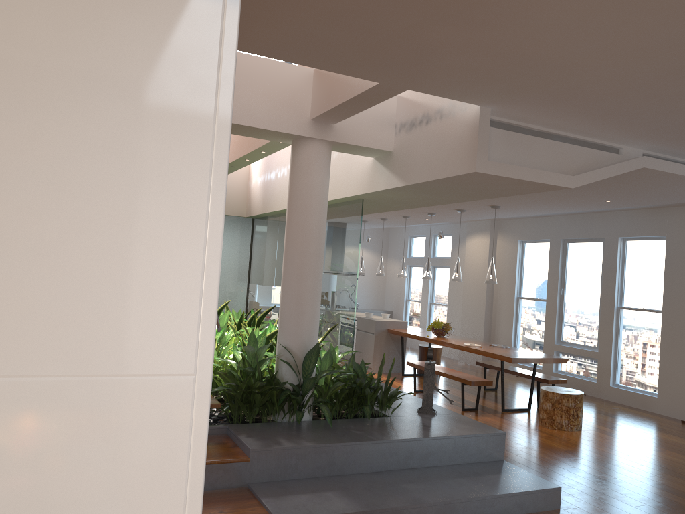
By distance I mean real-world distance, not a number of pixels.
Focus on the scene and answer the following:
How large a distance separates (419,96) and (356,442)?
265 centimetres

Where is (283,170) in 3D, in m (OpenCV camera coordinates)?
(-0.73, -1.07, 7.41)

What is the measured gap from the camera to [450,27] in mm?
2757

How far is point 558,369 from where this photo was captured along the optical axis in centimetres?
941

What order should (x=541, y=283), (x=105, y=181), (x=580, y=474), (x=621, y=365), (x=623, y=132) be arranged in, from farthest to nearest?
(x=541, y=283)
(x=621, y=365)
(x=580, y=474)
(x=623, y=132)
(x=105, y=181)

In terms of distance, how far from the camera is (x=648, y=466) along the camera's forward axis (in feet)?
17.4

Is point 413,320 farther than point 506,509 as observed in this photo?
Yes

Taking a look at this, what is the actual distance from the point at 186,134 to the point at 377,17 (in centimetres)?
190

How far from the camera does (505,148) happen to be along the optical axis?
4.20 m

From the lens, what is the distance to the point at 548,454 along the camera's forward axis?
18.0ft

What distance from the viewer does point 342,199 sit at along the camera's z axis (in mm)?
5918

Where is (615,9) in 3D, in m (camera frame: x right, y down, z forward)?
(1.13, -1.03, 2.46)

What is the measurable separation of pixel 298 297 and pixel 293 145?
1.21 m

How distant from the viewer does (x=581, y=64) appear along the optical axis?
10.1 ft

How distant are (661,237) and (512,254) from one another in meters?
2.83

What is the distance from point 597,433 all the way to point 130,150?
659 cm

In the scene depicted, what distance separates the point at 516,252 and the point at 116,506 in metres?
9.96

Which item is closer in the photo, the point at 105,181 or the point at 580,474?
the point at 105,181

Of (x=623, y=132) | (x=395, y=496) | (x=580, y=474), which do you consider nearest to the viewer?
(x=395, y=496)

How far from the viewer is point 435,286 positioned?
12736 millimetres

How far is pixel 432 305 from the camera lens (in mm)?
12704

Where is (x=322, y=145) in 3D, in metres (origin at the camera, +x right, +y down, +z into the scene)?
(-0.16, -0.88, 4.69)

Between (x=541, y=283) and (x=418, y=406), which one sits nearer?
(x=418, y=406)
